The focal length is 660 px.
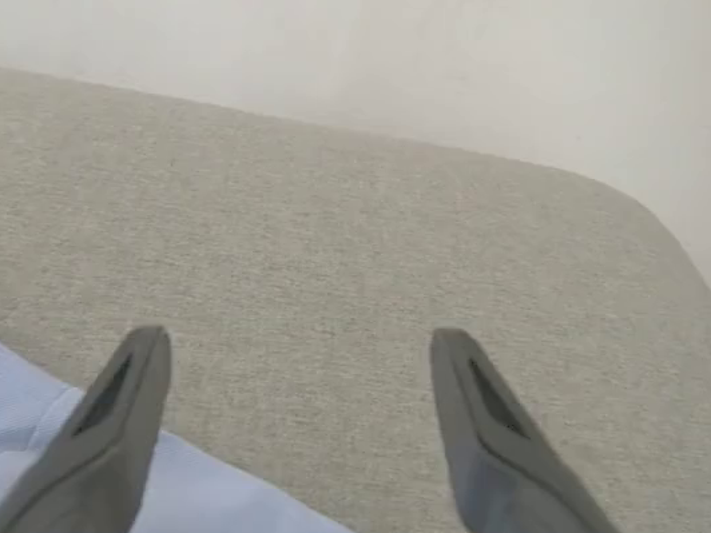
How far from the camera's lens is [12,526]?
66 millimetres

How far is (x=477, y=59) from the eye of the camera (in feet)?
1.792

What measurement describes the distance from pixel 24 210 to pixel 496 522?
0.278 m

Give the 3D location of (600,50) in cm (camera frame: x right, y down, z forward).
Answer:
(19.2, -17.0, 54.3)

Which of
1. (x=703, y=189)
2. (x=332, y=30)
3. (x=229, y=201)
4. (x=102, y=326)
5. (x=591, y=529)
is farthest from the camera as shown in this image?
(x=703, y=189)

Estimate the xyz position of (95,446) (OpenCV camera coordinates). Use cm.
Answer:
(-3.2, 2.2, 7.8)

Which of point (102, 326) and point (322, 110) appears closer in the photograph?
point (102, 326)

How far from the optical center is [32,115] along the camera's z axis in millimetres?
361

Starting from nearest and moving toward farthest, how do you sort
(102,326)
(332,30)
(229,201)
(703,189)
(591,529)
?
(591,529)
(102,326)
(229,201)
(332,30)
(703,189)

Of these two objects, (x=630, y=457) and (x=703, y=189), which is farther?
(x=703, y=189)

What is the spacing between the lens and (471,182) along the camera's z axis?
0.422 meters

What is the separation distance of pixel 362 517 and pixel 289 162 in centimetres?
22.2

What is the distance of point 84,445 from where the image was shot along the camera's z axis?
0.258 ft

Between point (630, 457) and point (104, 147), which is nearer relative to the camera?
point (630, 457)

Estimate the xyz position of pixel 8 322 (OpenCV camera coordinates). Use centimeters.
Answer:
(-13.4, 2.1, 24.3)

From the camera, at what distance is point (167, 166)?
350 mm

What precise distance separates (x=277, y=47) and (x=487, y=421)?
49.5 cm

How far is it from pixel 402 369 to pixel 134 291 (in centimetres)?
11.8

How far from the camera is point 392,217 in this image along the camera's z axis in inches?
14.34

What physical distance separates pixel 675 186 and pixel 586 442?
0.427m

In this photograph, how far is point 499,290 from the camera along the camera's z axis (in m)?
0.336

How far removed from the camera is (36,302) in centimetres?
25.4

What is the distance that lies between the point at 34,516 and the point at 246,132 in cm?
35.1
